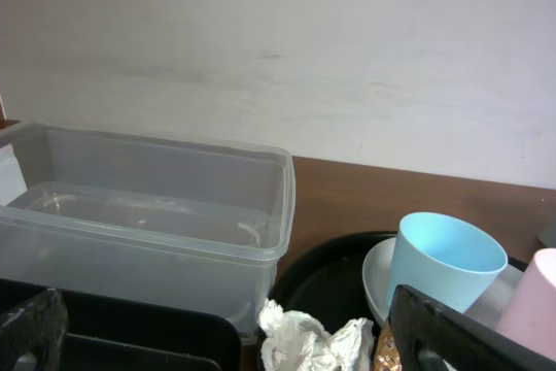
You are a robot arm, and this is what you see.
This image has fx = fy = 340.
[request] Lining up with the pink cup — what's the left/right and up/down move for the gripper?
[reply] 22.4 cm right, 12.9 cm down
[request] Lining up with the tissue — what's the left/right and up/down move for the gripper?
[reply] 4.7 cm right, 12.7 cm down
[request] how far ahead along the gripper direction is the pink cup
[reply] 10.7 cm
[request] Along the line the hand is pointing, how far ahead of the fingertips does the tissue lie?
[reply] 8.4 cm
